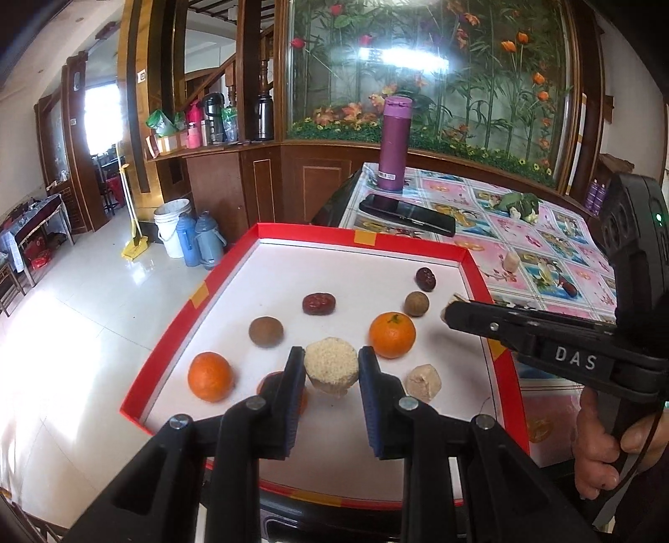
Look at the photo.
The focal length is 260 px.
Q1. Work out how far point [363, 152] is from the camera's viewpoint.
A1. about 125.1 centimetres

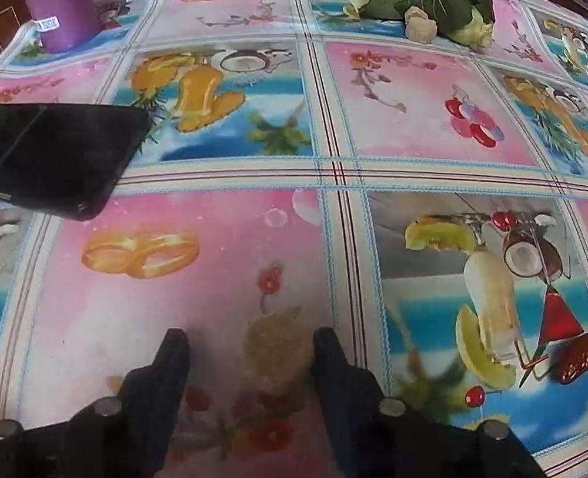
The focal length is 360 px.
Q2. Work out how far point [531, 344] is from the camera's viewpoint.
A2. about 13.0 centimetres

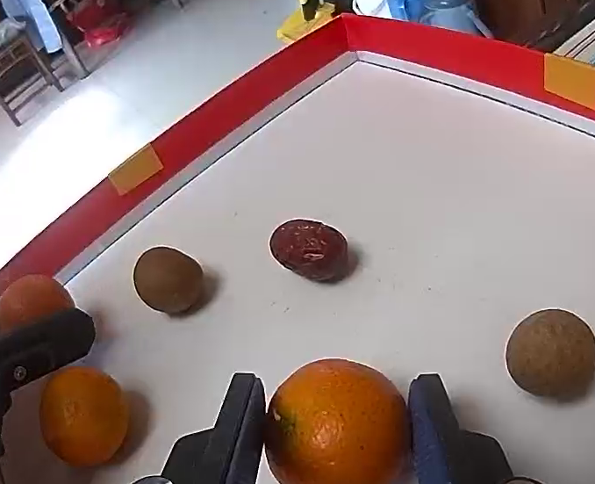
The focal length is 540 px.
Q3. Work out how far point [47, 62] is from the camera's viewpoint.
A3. about 315.8 centimetres

